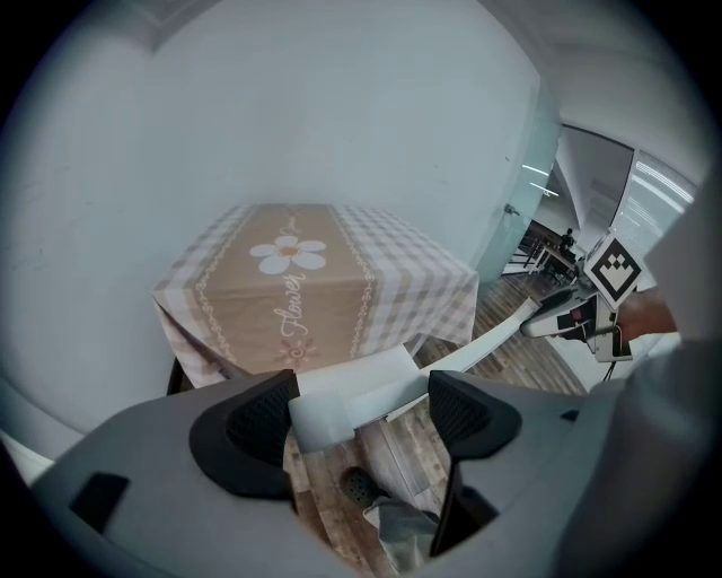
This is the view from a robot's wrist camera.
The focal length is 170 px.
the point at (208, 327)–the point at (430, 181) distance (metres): 1.233
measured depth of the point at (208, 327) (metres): 0.261
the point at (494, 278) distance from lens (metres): 1.877
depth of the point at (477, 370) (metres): 1.025
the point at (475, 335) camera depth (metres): 1.302
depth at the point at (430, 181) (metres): 0.920
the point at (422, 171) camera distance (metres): 0.862
